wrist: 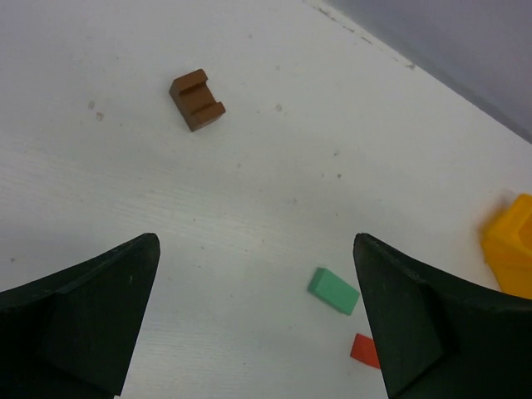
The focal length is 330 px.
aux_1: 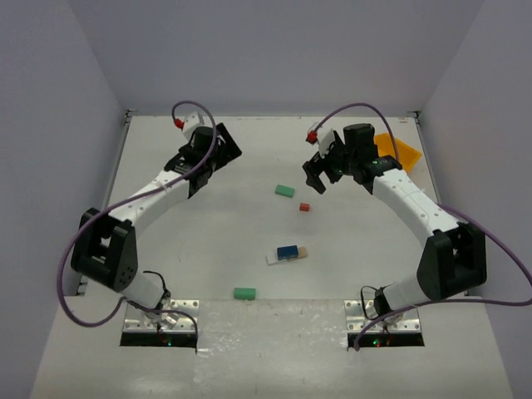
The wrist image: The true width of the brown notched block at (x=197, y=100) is 1.4 in.
